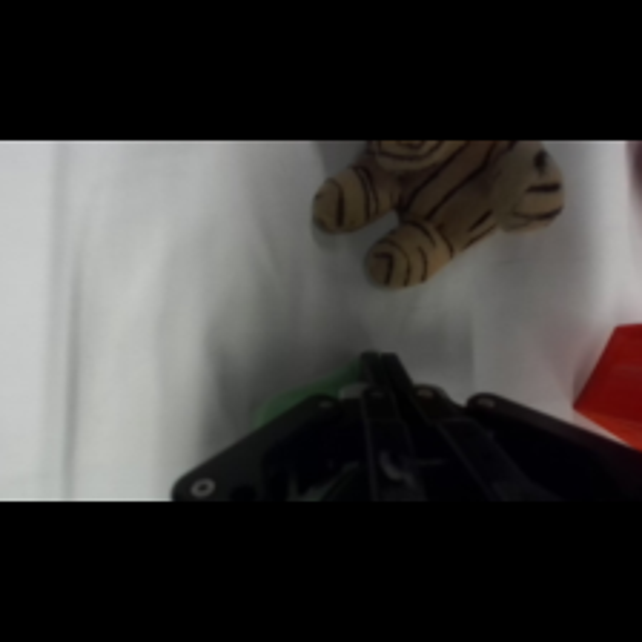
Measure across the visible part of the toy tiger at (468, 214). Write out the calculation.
True size: about 9.9 cm
Opposite edges: (316, 214), (560, 214)
Size in the image = 560 - 316 = 244 px
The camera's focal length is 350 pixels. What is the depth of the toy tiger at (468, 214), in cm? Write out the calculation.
Distance from the camera = focal length * true size / size in the image = 350 * 9.9 / 244 = 14.2 cm
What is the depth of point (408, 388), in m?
0.131
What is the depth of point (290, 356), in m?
0.181
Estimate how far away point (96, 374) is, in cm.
17.3
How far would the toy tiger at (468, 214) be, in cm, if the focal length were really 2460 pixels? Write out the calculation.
Distance from the camera = focal length * true size / size in the image = 2460 * 9.9 / 244 = 99.8 cm
